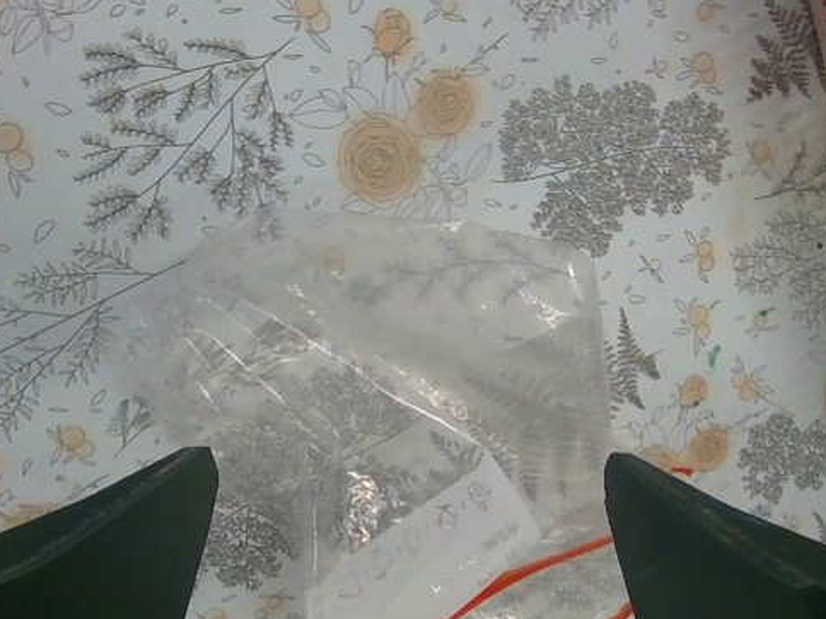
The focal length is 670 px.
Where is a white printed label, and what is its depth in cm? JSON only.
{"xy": [436, 558], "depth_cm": 29.6}
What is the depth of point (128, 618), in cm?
10.7
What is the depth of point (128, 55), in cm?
27.8
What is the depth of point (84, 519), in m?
0.10
